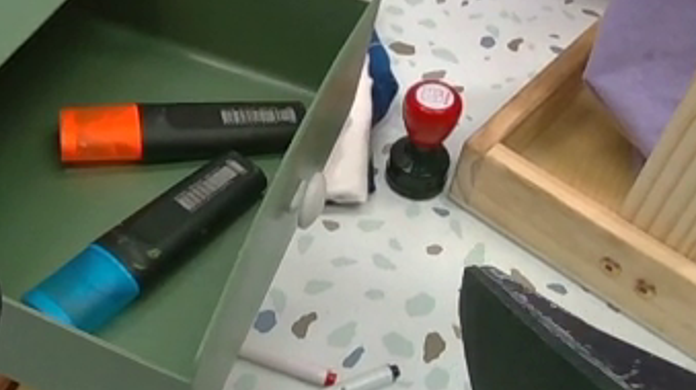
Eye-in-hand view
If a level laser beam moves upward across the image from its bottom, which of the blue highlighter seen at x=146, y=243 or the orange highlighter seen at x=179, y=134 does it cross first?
the blue highlighter
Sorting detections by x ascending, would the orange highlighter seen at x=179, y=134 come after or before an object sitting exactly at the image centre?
before
